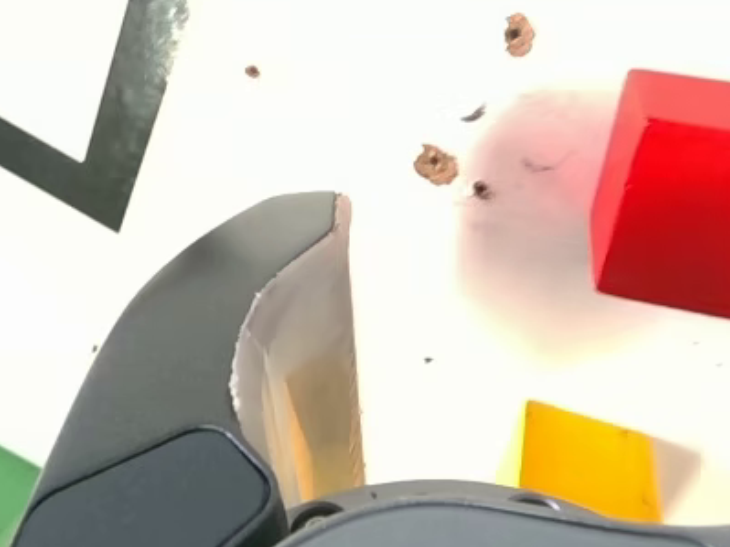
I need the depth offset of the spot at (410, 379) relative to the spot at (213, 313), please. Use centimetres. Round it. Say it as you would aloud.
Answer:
Fourteen centimetres.
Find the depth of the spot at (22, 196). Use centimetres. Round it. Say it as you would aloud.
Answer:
Twenty-three centimetres.
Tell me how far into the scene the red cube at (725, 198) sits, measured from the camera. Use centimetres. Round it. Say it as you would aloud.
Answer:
Fourteen centimetres.
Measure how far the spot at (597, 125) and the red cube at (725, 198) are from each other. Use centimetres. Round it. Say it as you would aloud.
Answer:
Five centimetres.
